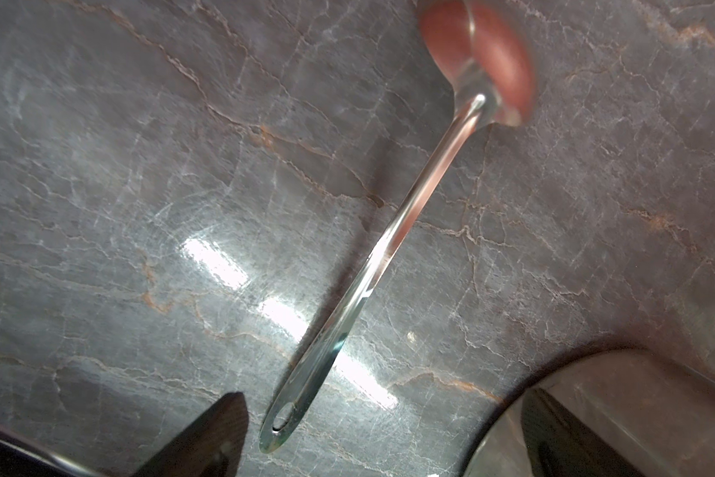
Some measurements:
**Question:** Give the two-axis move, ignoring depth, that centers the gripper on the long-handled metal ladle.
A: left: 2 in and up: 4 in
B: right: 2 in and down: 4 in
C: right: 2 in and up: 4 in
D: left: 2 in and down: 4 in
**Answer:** C: right: 2 in and up: 4 in

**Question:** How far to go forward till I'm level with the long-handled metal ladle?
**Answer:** 3 in

